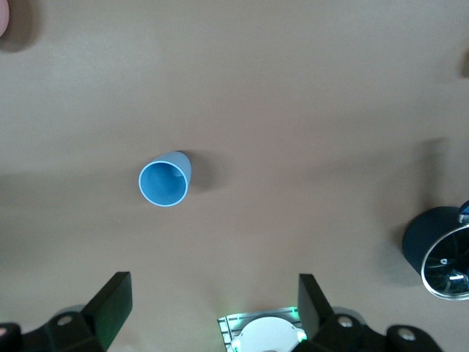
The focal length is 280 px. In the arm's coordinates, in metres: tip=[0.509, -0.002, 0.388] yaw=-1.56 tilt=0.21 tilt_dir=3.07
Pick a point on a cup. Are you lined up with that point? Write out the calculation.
Cup: pixel (165, 179)
Going straight down, the gripper lands at: (231, 142)
Offset right in the image ≈ -0.123 m
Offset up in the image ≈ -0.061 m
Image right, in the arm's axes = (cos(yaw), sin(yaw)) = (cos(-1.56), sin(-1.56)) = (0.011, -1.000)
Image up, in the arm's axes = (-sin(yaw), cos(yaw)) = (1.000, 0.011)
Move = offset right · image right + offset up · image up = -0.123 · (0.011, -1.000) + (-0.061) · (1.000, 0.011) = (-0.062, 0.122) m
Target = tip + move = (0.509, -0.002) + (-0.062, 0.122) = (0.447, 0.120) m
Length of the move = √((-0.062)² + 0.122²) = 0.137 m
Lined up (within 0.02 m)? 0.137 ≥ 0.02, so no
